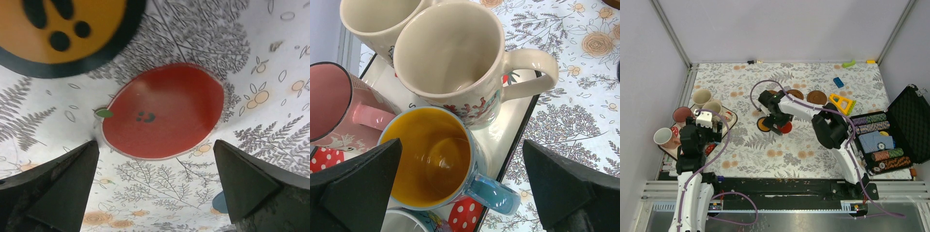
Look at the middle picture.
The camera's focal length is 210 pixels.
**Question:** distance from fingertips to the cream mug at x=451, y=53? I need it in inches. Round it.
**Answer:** 5 inches away.

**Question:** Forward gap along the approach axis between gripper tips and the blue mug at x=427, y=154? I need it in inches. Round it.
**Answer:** Something like 2 inches.

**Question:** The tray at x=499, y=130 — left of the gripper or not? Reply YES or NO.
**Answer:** NO

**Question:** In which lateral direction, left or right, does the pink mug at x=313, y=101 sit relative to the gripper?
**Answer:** Left!

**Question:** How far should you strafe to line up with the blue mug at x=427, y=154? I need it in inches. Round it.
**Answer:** 2 inches to the left, more or less.

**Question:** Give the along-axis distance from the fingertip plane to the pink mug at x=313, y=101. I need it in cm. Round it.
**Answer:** I'd say 8 centimeters.

